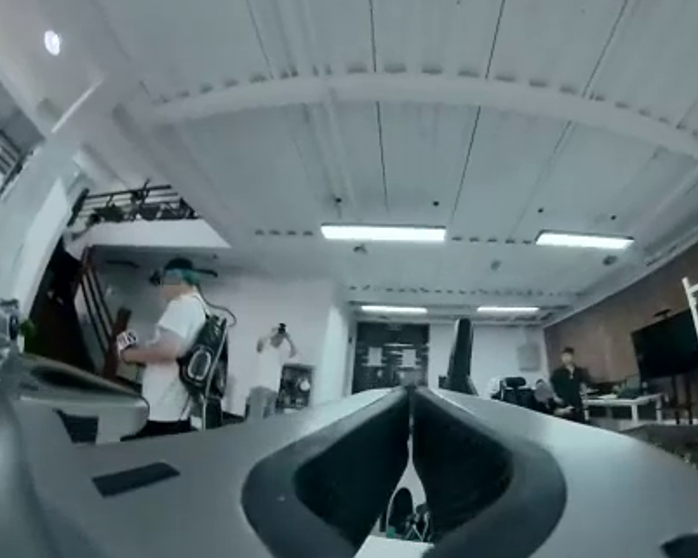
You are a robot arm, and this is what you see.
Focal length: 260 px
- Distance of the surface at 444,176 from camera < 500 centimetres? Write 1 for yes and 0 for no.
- 1
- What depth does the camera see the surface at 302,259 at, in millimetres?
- 4288 millimetres.
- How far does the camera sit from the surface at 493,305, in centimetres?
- 454.3 centimetres.
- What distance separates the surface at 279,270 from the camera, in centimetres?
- 482.4 centimetres.
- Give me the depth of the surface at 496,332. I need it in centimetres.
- 496.5 centimetres.
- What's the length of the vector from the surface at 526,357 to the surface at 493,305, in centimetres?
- 149.2 centimetres.
